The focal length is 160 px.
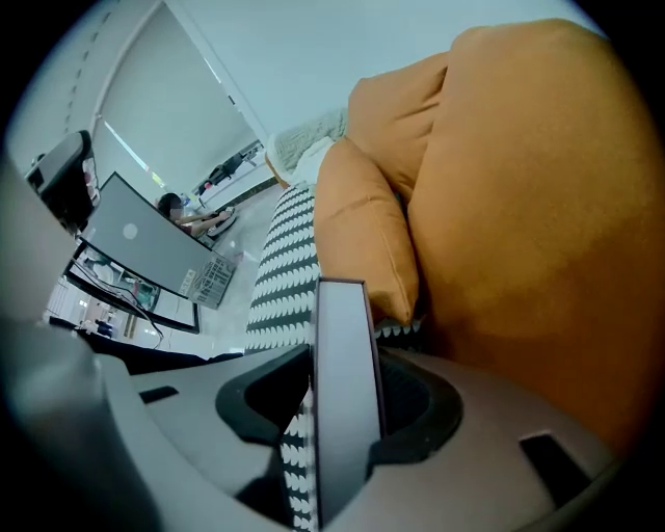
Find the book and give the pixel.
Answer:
[344, 353]

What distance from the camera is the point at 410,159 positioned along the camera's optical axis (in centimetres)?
22.1

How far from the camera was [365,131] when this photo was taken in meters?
0.307

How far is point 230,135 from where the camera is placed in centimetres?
117.3

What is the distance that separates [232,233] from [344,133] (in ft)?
5.030

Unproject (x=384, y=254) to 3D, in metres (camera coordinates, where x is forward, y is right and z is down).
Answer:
(0.143, 0.047, -0.013)

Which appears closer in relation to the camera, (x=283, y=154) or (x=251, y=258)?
(x=283, y=154)

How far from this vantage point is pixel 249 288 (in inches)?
39.55

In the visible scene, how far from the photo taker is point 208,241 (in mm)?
1540

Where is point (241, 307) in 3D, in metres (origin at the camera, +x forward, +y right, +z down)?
(0.956, -0.632, 0.264)

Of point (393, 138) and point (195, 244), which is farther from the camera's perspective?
point (195, 244)

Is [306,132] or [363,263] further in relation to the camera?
[306,132]

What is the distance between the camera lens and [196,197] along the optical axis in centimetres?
163.8

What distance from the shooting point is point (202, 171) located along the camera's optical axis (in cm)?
143.8

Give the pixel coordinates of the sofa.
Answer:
(521, 209)

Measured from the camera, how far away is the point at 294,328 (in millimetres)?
292

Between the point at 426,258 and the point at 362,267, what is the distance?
7.9 centimetres

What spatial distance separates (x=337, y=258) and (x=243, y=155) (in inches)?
78.06

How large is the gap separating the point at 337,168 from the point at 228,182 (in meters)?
2.020
